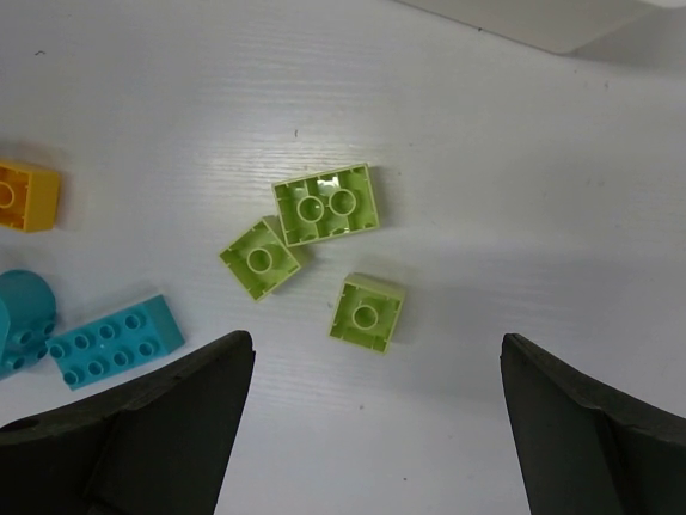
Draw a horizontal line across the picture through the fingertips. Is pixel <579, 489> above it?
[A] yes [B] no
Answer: [B]
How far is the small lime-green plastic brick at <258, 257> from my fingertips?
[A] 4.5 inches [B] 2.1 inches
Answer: [A]
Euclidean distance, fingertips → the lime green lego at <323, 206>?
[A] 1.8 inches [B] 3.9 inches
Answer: [B]
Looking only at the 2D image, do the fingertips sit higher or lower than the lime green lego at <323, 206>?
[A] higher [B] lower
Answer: [B]
